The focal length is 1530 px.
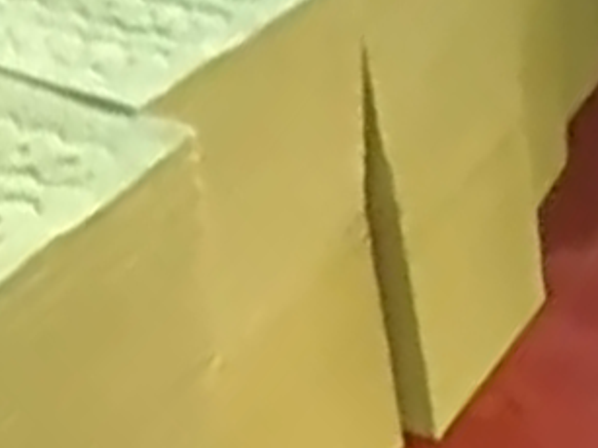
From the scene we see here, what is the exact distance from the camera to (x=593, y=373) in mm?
682

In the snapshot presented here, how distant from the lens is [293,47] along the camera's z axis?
52.0 centimetres

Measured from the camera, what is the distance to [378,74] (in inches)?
22.47

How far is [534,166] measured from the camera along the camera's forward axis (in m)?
0.702

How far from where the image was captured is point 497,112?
661mm

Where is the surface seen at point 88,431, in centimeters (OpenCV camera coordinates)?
(-6.2, 6.1, 45.9)

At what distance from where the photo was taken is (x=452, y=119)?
62.5 cm

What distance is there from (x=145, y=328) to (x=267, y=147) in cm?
8.5

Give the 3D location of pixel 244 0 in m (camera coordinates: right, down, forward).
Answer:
(-0.018, -0.074, 0.514)

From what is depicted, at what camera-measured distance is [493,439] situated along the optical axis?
0.659 m

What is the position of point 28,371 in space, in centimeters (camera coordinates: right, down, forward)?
(-7.3, 4.0, 42.7)

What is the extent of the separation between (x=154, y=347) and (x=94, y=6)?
0.123m

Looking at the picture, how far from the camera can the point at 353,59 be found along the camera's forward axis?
556mm

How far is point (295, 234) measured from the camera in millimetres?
547
